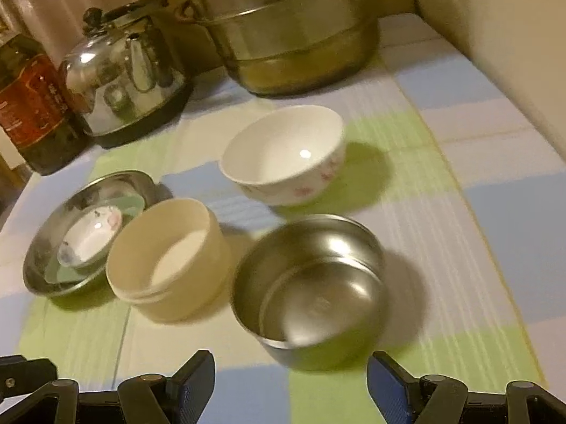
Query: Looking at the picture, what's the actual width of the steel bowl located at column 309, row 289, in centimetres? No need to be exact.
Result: 12 centimetres
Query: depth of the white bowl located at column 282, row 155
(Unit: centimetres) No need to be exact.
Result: 41 centimetres
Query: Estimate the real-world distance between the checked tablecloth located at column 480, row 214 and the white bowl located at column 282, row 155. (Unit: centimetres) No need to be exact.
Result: 21 centimetres
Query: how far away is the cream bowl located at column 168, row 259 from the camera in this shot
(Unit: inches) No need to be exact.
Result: 16 inches
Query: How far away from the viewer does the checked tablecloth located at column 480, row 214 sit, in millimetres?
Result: 323 millimetres
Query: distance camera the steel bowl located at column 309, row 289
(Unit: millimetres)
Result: 331 millimetres
